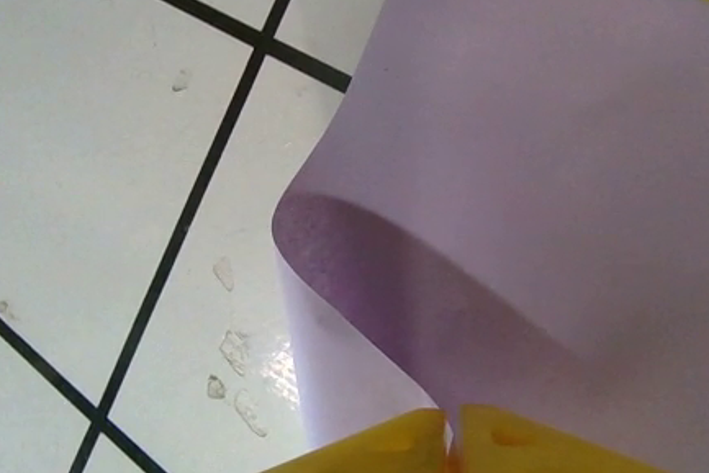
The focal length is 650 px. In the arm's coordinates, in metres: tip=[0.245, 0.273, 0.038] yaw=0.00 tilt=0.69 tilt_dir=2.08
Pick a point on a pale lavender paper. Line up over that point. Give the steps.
Pale lavender paper: at (591, 210)
Spot straight below the gripper: (507, 405)
Error right in the picture ≈ 0.017 m
Error up in the picture ≈ 0.034 m
Picture right, in the arm's axes = (cos(yaw), sin(yaw)) = (cos(0.00), sin(0.00)) = (1.000, 0.000)
Picture up, in the arm's axes = (-sin(yaw), cos(yaw)) = (0.000, 1.000)
Move = error right × picture right + error up × picture up = 0.017 × (1.000, 0.000) + 0.034 × (0.000, 1.000) = (0.017, 0.034) m
Goal = tip + move = (0.245, 0.273) + (0.017, 0.034) = (0.262, 0.307) m
Length of the move = √(0.017² + 0.034²) = 0.038 m
Lined up already (within 0.02 m)? 0.038 ≥ 0.02, so no
